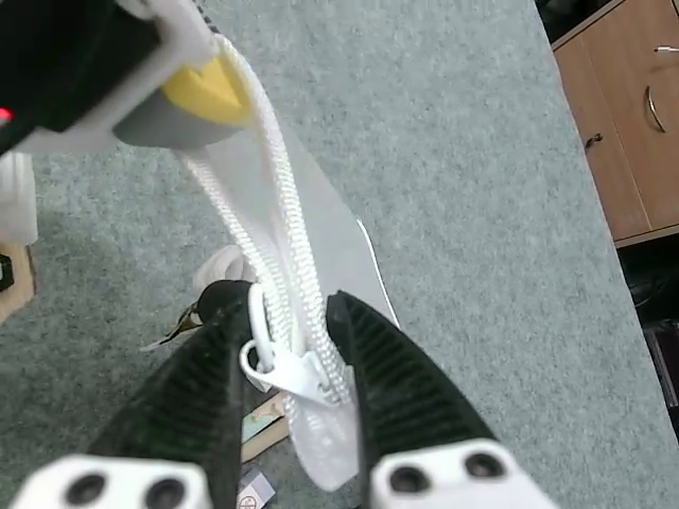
In this image, the depth of the spot at pixel (592,258) is roughly 45.7 centimetres.
Along the camera's viewing axis, the spot at pixel (620,442) is 41.5 centimetres out.
The spot at pixel (275,226) appears at a camera distance of 13.8 centimetres.
The spot at pixel (249,372) has a depth from the camera of 11.6 centimetres.
Looking through the camera, the spot at pixel (318,73) is about 37.7 centimetres away.
As for the spot at pixel (640,251) and the spot at pixel (480,403), the farther away is the spot at pixel (640,251).
